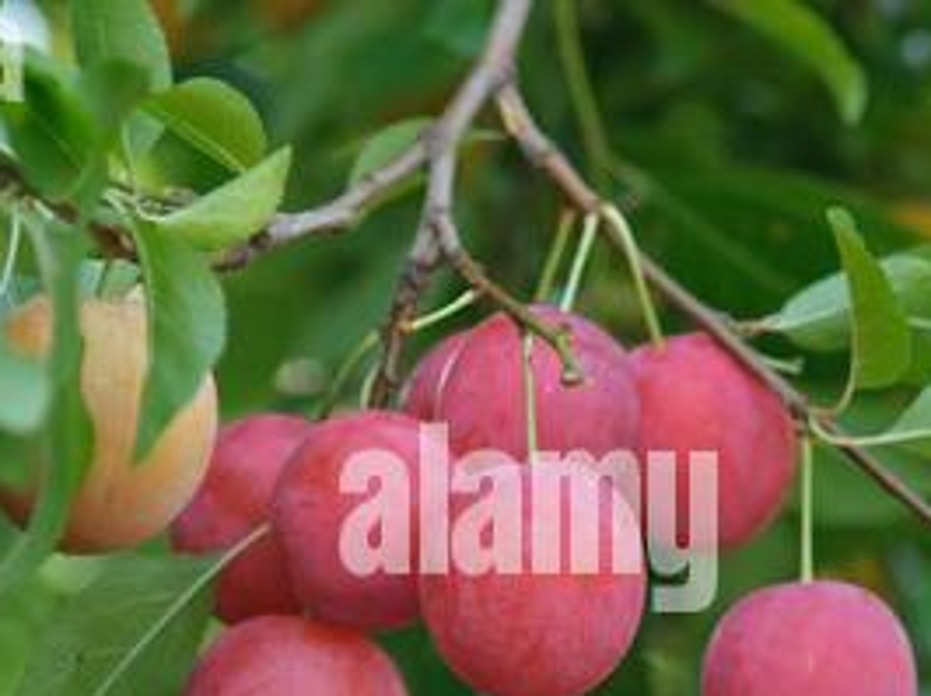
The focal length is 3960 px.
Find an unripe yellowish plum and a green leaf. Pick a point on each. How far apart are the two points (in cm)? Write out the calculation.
Unripe yellowish plum: at (113, 421), depth ~ 54.4 cm
Green leaf: at (61, 410), depth ~ 50.5 cm
Gap in the image plane ~ 0.3 cm
Depth gap = 54.4 - 50.5 = 3.9 cm
Distance = sqrt(gap in the image plane**2 + depth gap**2) = sqrt(0.3**2 + 3.9**2) = 3.9 cm
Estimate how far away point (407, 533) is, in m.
0.562
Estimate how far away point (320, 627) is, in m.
0.579
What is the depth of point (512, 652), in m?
0.556
